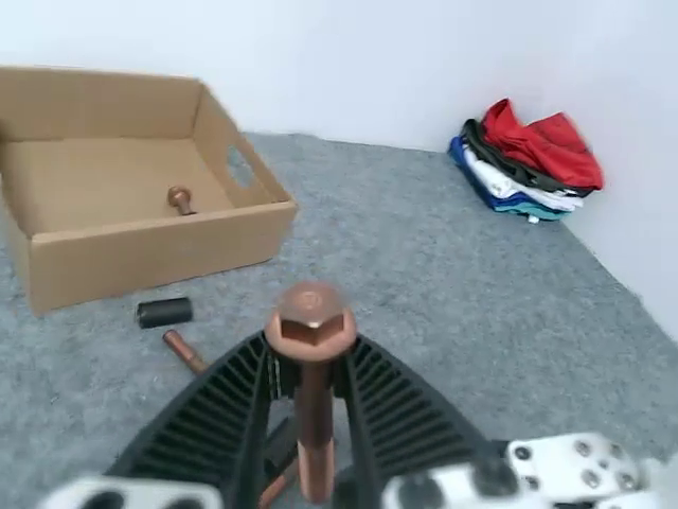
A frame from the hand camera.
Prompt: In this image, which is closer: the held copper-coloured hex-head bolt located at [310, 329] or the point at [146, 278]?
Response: held copper-coloured hex-head bolt located at [310, 329]

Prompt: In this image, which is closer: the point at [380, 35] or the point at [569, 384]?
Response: point at [569, 384]

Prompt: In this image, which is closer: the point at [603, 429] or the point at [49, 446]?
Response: point at [49, 446]

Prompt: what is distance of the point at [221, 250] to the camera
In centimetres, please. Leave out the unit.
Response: 37.5

